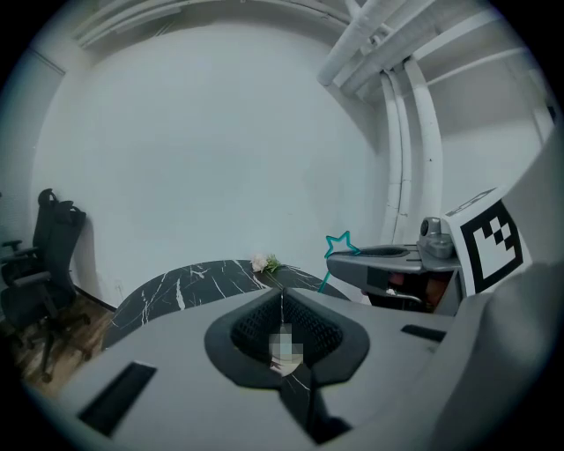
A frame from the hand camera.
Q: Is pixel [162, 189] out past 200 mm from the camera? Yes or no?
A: yes
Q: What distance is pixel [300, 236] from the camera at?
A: 833 mm
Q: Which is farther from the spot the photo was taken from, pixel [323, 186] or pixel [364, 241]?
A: pixel [364, 241]
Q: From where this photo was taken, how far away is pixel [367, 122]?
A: 852 mm
